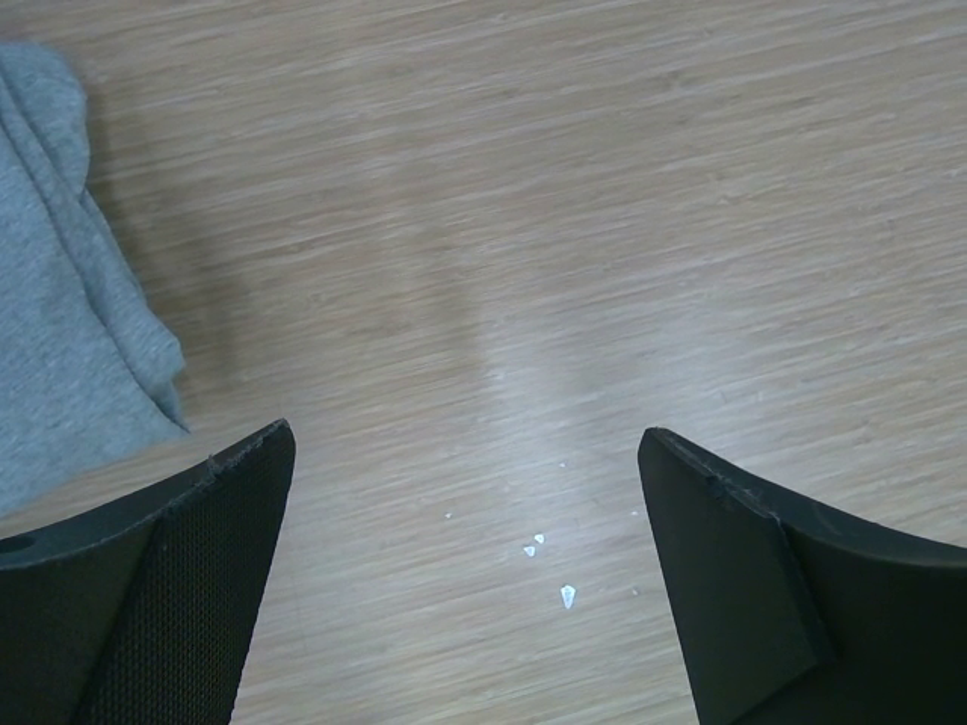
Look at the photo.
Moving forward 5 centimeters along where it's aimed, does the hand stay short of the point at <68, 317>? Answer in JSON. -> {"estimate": true}
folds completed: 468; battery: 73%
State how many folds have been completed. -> 468 folds have been completed.
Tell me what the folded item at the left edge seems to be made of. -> It seems to be made of soft fabric.
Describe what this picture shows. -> Two dark gripper fingers reach over a light wood-grain surface with a folded blue-grey cloth at the left and a few small pale specks near the bottom.
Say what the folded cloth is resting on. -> A wood-grain surface
